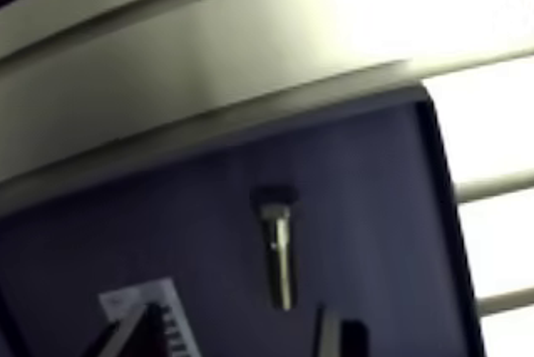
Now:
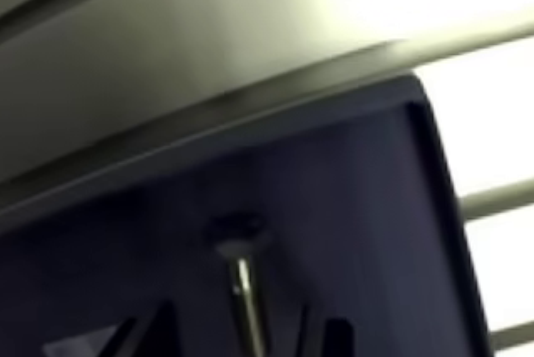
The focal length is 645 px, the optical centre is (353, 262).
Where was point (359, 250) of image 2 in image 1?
[372, 221]
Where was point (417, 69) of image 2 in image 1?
[421, 80]
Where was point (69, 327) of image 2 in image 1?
[124, 279]
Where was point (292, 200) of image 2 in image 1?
[322, 178]
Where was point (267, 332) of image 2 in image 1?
[294, 285]
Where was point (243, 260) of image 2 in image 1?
[281, 220]
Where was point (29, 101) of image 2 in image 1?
[112, 87]
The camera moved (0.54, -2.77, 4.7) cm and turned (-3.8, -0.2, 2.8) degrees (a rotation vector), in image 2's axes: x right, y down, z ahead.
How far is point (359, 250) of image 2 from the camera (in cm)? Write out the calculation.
Same point in image 1: (372, 221)
Lens distortion: small
Without the rotation = (372, 221) rotated by (3.8, 0.2, -2.8) degrees = (371, 177)
Disparity in y = 177 - 250 = -73 px
Pixels from centre = 177 - 262 = -85 px
Depth = (focal length * move down - pixels from centre * move ahead) / disparity = (645 * (-2.77) - (-85) * 4.7) / (-73) = (-1786.65 - (-399.5)) / (-73) = -1387.15 / (-73) = 19.0 cm
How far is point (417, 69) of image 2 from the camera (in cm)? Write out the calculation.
Same point in image 1: (421, 80)
Lens distortion: too large to triangulate
Estimated depth ~ 17.4 cm
